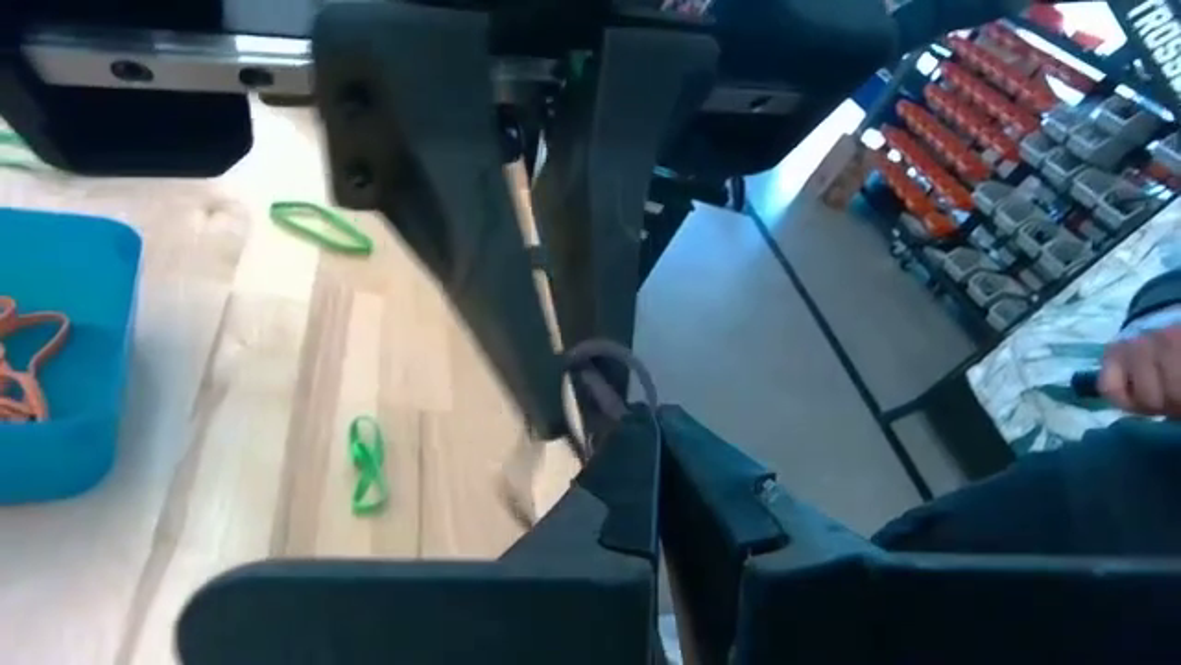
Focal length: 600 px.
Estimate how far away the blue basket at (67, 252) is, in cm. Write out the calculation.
Physical span ≈ 13.5 cm
Edge pixels: (71, 215), (71, 495)
Span in pixels = 495 - 215 = 280 px
Depth = focal length * physical span / span in pixels = 600 * 13.5 / 280 = 28.9 cm
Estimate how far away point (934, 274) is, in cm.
320.7
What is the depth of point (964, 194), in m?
3.227
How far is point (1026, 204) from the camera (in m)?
2.944
